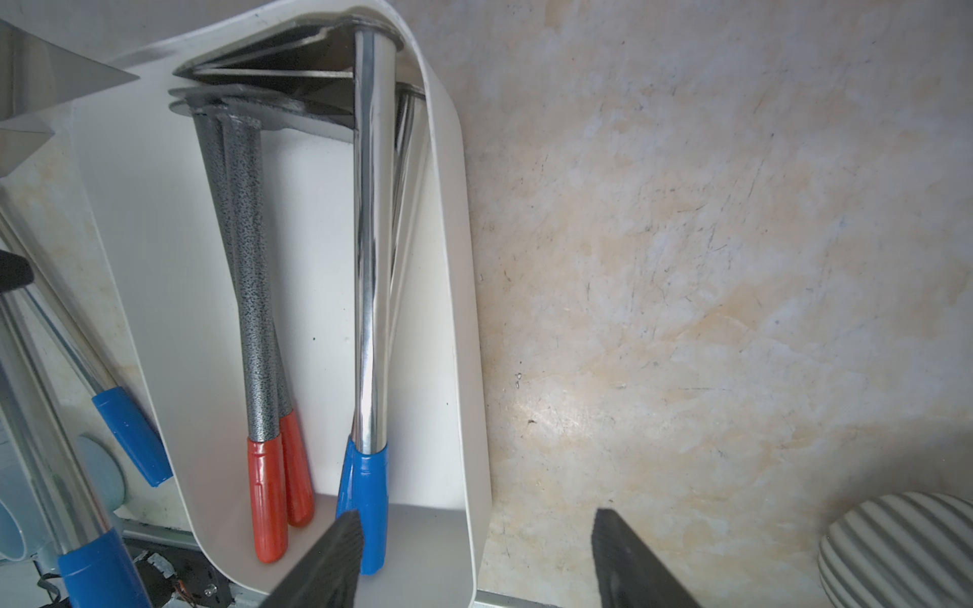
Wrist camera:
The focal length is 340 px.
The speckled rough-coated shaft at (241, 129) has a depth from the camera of 23 cm.
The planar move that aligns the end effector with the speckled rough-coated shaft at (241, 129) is 16 cm left and 9 cm up.
